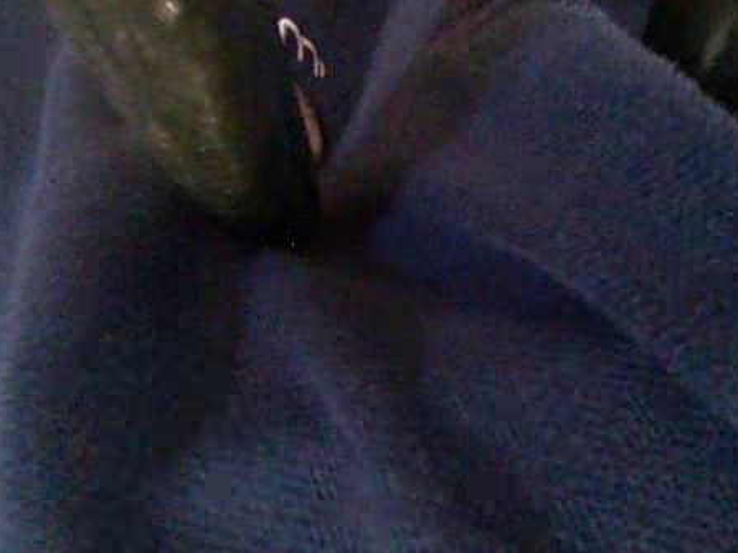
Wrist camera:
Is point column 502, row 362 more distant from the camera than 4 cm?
yes

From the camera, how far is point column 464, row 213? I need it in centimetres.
6.9 cm

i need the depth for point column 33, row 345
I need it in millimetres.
68 mm

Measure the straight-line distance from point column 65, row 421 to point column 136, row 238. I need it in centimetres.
2.1 cm

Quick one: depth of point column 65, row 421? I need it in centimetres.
6.4 cm

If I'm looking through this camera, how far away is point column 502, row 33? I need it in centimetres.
7.9 cm

